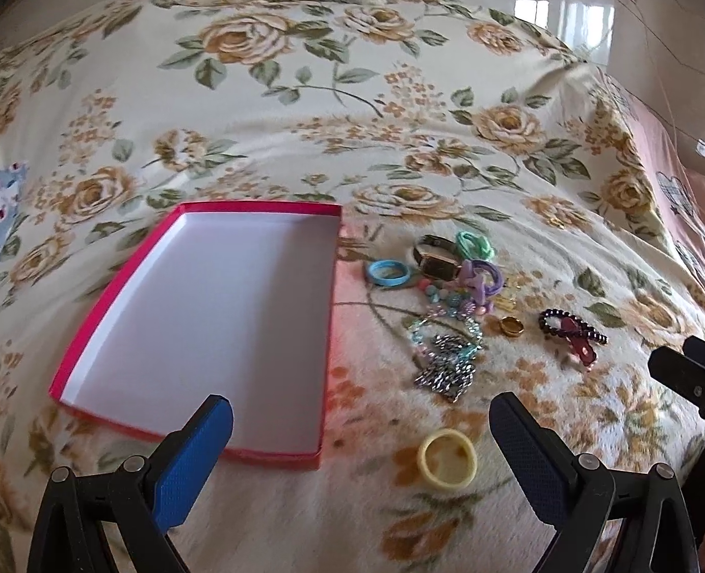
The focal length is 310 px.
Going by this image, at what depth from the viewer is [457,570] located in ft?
0.36

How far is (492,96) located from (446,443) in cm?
71.1

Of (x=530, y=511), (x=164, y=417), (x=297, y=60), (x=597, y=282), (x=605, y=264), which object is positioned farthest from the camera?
(x=297, y=60)

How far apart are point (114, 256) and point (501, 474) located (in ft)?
1.52

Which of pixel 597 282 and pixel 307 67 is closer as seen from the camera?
pixel 597 282

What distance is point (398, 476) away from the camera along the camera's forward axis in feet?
0.51

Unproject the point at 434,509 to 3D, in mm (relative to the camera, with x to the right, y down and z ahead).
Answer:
(45, 123, 139)

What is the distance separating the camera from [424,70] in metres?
0.53

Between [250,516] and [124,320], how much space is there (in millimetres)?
209

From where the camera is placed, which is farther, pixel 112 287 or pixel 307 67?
pixel 307 67

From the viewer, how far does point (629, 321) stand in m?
0.25

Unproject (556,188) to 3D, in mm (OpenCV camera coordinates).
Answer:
(420, -211, 531)

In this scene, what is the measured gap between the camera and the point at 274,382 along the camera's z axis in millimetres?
208

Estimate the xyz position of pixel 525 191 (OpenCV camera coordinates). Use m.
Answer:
(0.308, -0.175, 0.486)

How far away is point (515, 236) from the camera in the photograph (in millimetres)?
359

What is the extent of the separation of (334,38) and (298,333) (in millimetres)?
559

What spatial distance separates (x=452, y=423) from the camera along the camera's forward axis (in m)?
0.18

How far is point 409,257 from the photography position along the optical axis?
1.064 feet

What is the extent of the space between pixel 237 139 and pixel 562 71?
0.81m

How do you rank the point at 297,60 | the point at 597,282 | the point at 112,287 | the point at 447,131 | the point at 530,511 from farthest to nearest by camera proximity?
the point at 447,131
the point at 297,60
the point at 597,282
the point at 112,287
the point at 530,511

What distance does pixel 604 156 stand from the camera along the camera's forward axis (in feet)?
1.67

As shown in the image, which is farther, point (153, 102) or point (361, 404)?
point (153, 102)

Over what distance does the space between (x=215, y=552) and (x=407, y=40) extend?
0.78 meters
